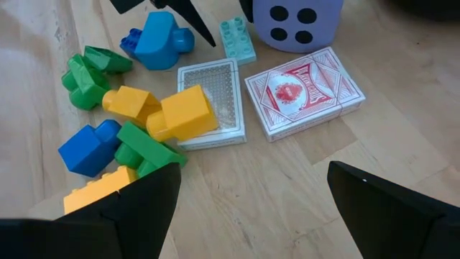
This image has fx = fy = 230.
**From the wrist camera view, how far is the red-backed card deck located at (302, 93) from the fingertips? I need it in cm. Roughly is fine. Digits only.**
13

